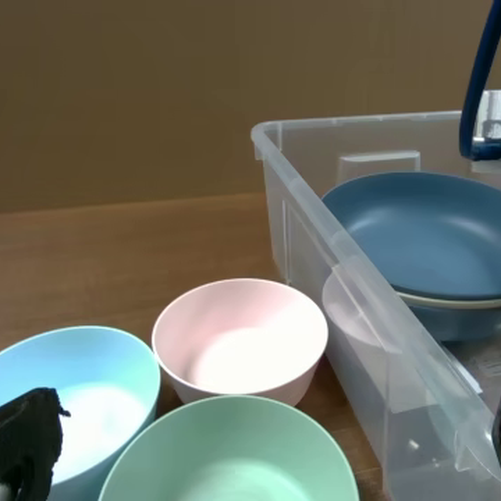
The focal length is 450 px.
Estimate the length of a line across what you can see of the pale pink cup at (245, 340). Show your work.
Real size ~ 11.7 cm
Endpoints: (152, 338), (326, 343)
Size in pixels = sqrt((326 - 152)**2 + (343 - 338)**2) = 174 px
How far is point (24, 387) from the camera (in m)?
0.296
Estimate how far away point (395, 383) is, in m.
0.216
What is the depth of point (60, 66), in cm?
49.9
